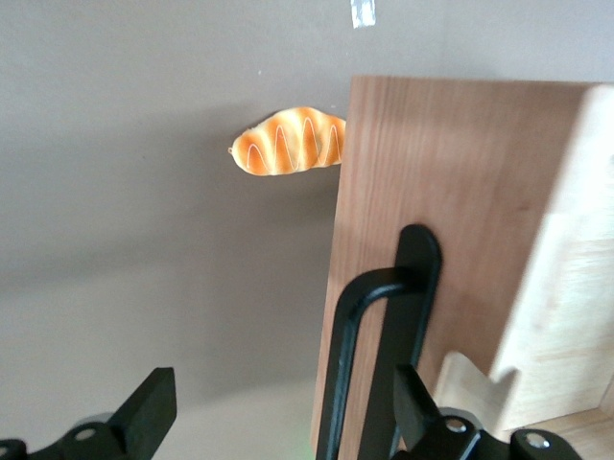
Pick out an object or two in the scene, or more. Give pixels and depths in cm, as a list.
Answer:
- slim black bar handle [344, 351]: 16.0 cm

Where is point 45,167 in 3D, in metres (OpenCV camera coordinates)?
(-0.237, -0.061, 0.331)

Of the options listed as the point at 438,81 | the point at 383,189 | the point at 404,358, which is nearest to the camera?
the point at 438,81

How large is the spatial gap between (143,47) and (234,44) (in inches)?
3.08

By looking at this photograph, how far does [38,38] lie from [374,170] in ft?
0.974

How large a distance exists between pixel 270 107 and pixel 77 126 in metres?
0.174

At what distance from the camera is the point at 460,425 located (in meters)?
0.102

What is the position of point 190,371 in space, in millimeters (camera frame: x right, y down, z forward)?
(-148, 168, 458)

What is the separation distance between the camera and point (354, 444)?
0.217 meters

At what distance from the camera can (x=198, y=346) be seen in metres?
0.448

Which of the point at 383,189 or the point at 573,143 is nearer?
the point at 573,143

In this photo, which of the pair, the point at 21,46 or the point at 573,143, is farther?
the point at 21,46

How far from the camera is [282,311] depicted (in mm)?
465

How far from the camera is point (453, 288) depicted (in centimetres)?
14.2

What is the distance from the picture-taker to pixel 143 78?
0.328m

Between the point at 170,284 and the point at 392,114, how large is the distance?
32.0 centimetres

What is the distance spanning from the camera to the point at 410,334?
0.535 feet

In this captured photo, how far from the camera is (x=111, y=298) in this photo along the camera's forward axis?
15.53 inches
